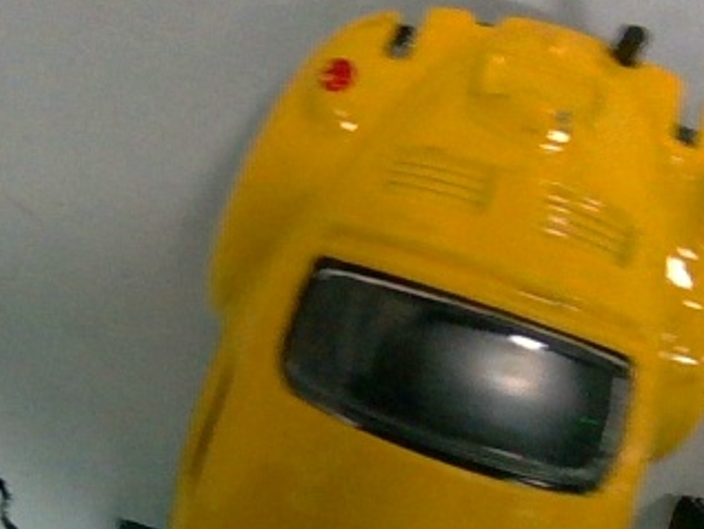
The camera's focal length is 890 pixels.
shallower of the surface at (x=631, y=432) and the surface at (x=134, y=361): The surface at (x=631, y=432).
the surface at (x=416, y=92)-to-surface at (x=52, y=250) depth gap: 3.0 centimetres.
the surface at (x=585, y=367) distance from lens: 7.3 centimetres.
